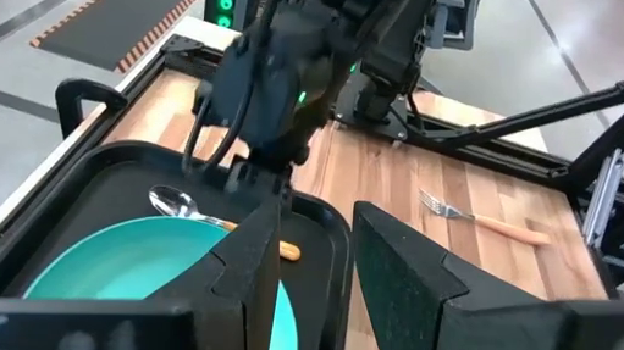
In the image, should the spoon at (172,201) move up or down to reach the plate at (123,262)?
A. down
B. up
A
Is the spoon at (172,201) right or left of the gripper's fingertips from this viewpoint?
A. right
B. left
B
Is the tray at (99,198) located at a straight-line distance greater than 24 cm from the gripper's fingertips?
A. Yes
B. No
A
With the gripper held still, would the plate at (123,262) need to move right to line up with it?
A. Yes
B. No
A
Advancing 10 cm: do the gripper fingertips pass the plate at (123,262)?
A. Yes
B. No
B
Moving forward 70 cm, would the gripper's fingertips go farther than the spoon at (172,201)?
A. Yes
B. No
A
